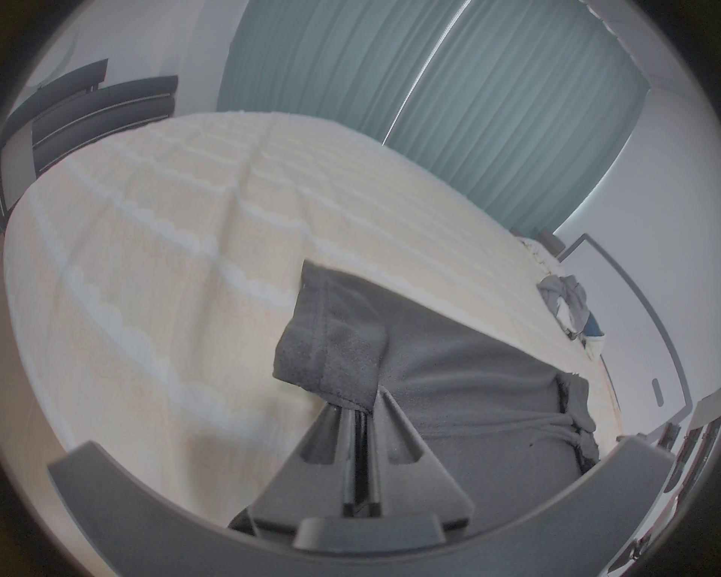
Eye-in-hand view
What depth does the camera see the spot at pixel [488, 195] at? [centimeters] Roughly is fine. ~131 cm.
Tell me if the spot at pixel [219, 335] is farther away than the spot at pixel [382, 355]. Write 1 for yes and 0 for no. 0
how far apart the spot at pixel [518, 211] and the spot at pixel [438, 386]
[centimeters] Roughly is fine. ~190 cm.
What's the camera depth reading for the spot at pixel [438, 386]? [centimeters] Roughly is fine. ~13 cm.
